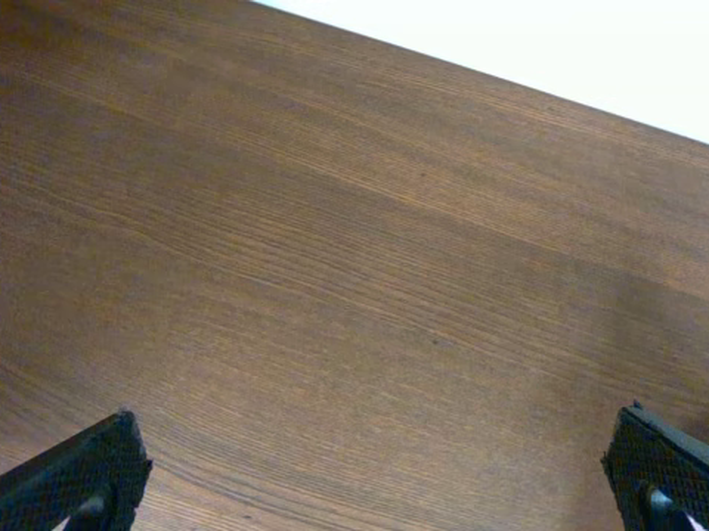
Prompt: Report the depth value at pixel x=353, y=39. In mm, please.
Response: 457 mm.

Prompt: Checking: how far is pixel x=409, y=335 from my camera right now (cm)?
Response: 39.2 cm.

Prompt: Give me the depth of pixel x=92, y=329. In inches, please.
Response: 15.5 in.

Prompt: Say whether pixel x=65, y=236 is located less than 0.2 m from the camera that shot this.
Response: No.

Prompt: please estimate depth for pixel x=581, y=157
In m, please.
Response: 0.430 m.

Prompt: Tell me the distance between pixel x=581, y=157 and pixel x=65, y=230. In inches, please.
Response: 18.0 in.

